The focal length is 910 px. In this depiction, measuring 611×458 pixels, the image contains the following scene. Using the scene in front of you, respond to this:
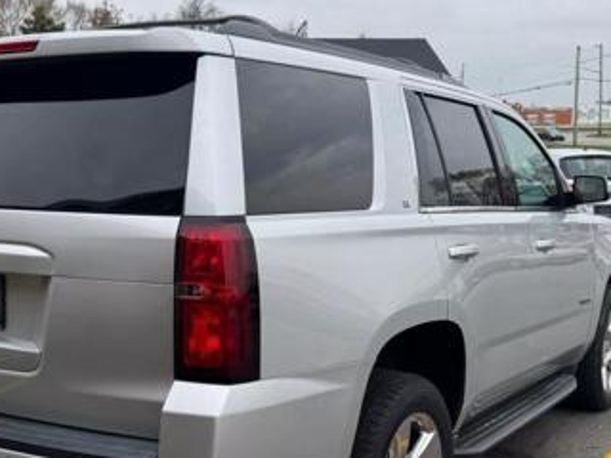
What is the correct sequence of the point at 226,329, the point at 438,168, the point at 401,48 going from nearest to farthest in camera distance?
the point at 226,329
the point at 438,168
the point at 401,48

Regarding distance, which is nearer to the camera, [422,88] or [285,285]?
[285,285]

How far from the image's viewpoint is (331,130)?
10.0 feet

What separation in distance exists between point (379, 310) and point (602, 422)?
3233mm

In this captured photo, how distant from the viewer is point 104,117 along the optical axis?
107 inches

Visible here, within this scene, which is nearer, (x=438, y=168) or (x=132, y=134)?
(x=132, y=134)

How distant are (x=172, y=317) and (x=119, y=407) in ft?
1.04

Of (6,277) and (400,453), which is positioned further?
(400,453)

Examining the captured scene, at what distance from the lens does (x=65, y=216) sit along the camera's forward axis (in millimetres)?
2601

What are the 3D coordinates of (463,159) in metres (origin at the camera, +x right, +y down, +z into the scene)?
(0.67, -0.29, 3.95)

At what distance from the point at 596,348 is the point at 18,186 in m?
3.90

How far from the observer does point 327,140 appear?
3040mm

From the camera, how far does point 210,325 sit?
7.89 feet

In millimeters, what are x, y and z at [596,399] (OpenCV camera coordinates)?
(1791, 1057, 5678)

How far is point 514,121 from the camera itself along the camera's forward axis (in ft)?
15.7

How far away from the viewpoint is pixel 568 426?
5491 mm

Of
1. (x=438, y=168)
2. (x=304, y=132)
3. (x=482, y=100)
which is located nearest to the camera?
(x=304, y=132)

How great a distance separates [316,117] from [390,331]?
740 mm

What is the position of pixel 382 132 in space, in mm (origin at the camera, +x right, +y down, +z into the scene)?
(275, -344, 3325)

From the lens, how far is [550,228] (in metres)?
4.62

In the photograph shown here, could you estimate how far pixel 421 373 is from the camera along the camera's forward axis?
3.61 m

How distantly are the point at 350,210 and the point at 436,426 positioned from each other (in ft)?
3.10

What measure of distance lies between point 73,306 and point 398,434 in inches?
49.0
